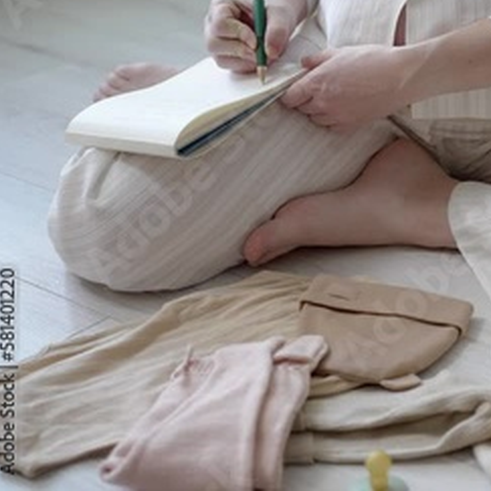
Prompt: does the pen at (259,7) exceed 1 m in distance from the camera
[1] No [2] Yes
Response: [2] Yes

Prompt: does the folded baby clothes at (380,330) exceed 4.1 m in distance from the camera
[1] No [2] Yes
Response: [1] No

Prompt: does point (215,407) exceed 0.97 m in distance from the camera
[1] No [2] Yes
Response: [2] Yes

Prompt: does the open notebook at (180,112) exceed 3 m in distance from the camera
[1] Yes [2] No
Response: [2] No

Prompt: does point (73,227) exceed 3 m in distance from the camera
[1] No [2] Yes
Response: [1] No

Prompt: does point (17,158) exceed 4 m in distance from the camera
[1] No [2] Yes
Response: [1] No

